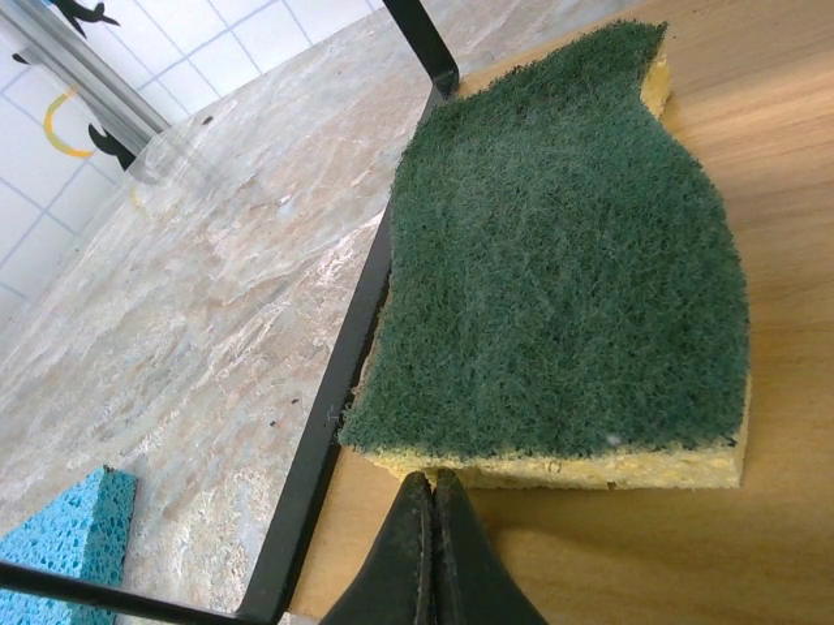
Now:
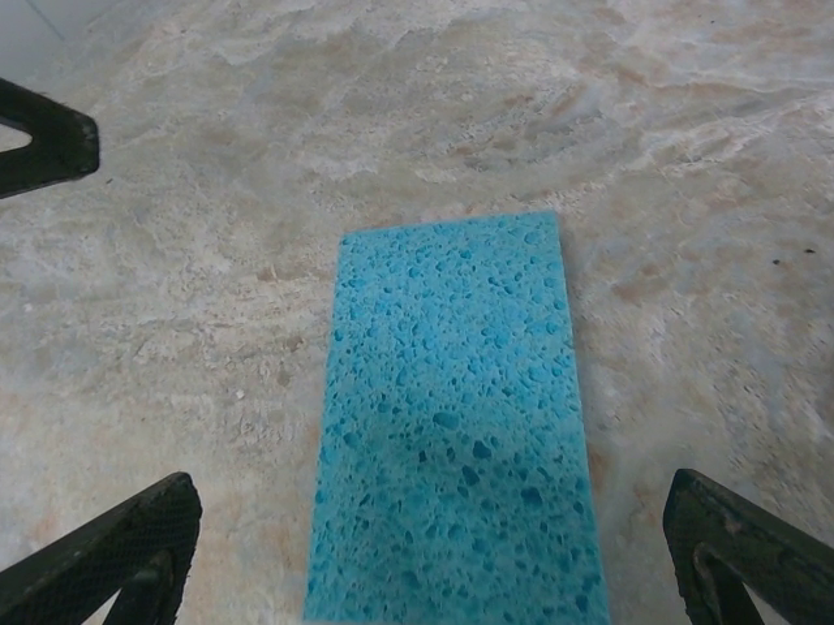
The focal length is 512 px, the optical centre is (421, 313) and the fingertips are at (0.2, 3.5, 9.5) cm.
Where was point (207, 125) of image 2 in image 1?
out of view
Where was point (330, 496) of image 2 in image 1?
out of view
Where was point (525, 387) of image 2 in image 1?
out of view
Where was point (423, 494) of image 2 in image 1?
out of view
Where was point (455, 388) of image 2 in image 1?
out of view
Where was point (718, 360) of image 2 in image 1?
[219, 549]
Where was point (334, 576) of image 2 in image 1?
out of view
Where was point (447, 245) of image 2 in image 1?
[27, 538]
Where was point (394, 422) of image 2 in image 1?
out of view
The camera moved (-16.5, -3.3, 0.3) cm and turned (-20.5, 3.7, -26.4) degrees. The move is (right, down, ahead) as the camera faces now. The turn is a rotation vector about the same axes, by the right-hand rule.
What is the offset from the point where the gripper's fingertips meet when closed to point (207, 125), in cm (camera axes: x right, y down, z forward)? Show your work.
In image 1: out of view, so can't triangulate
Depth ≈ 25.4 cm
Right of the camera = (x - centre x) * depth / focal length = (207 - 421) * 25.4 / 512 = -10.6 cm
Down from the camera = (y - centre y) * depth / focal length = (125 - 313) * 25.4 / 512 = -9.3 cm
From the fingertips = (right, down, depth) - fingertips = (-10.6, -9.3, 25.4) - (0.2, 3.5, 9.5) = (-10.8, -12.8, 15.9) cm
Would the fingertips close on that exact spot? no
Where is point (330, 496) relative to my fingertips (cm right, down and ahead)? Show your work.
In image 1: out of view, so can't triangulate
Depth ≈ 13.9 cm
Right of the camera = (x - centre x) * depth / focal length = (330 - 421) * 13.9 / 512 = -2.5 cm
Down from the camera = (y - centre y) * depth / focal length = (496 - 313) * 13.9 / 512 = 5.0 cm
From the fingertips = (right, down, depth) - fingertips = (-2.5, 5.0, 13.9) - (0.2, 3.5, 9.5) = (-2.7, 1.5, 4.4) cm
Would the fingertips close on that exact spot? no
